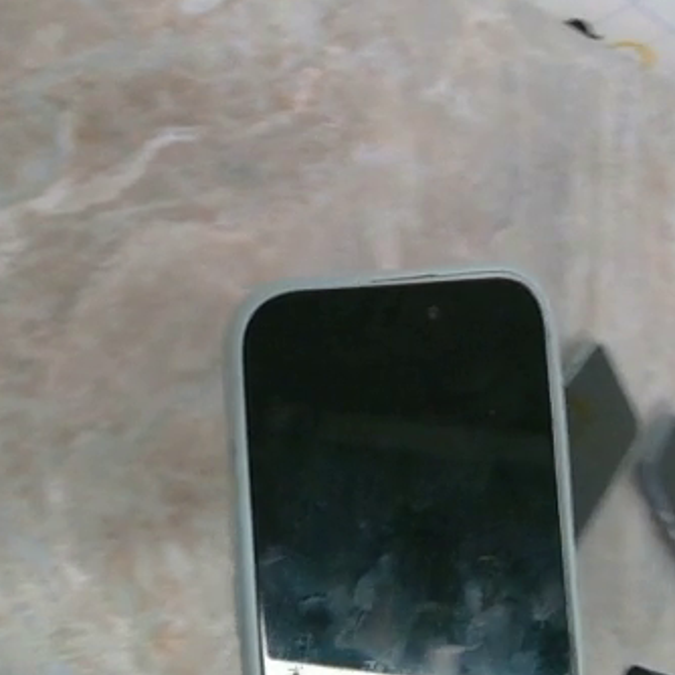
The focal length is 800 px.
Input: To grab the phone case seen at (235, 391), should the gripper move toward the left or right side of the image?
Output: left
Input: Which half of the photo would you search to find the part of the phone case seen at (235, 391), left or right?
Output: left
